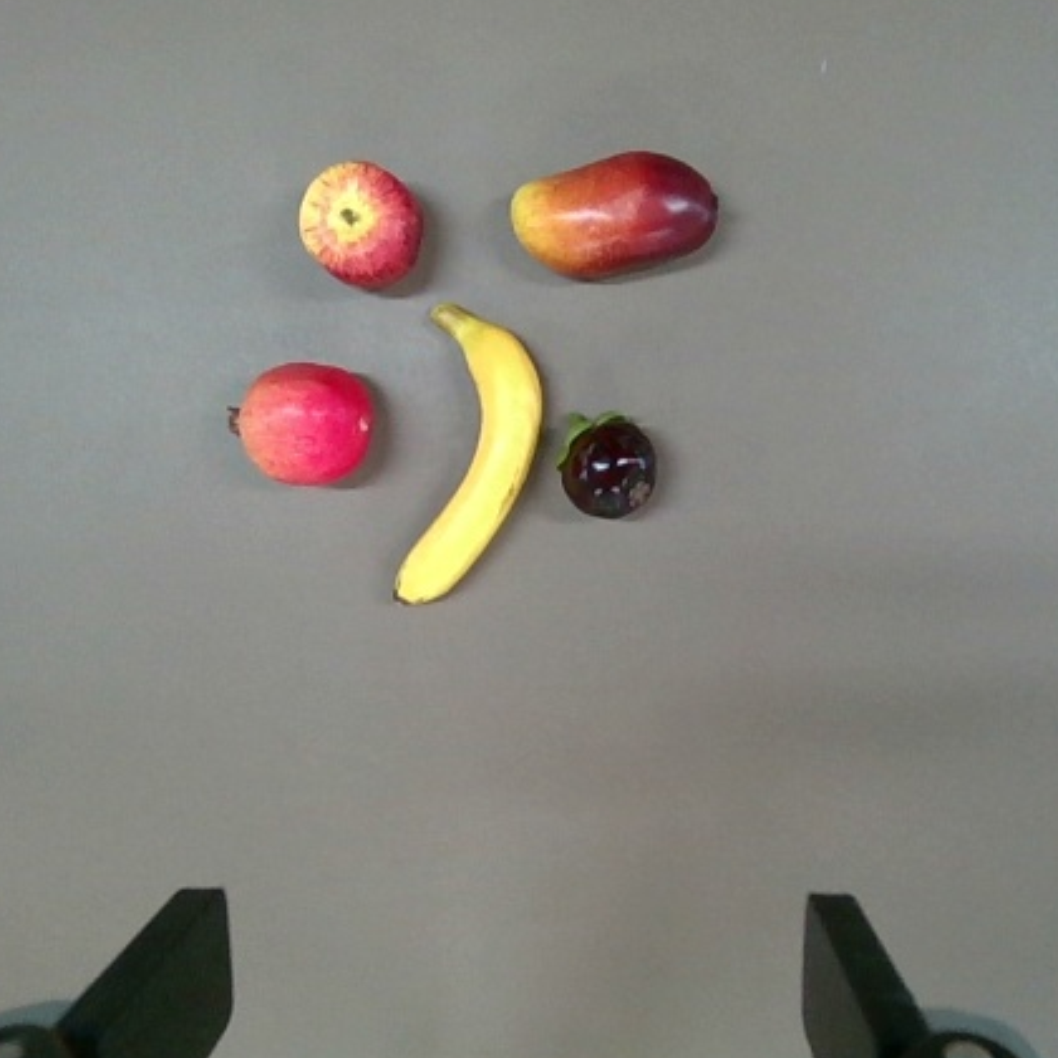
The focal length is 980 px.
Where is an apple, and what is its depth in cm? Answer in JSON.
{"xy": [358, 210], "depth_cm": 55.9}
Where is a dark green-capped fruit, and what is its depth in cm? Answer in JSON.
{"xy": [605, 464], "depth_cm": 58.7}
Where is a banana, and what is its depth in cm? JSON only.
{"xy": [454, 540], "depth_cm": 61.3}
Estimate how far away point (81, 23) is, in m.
0.607
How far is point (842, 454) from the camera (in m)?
0.631
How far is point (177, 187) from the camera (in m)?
0.621
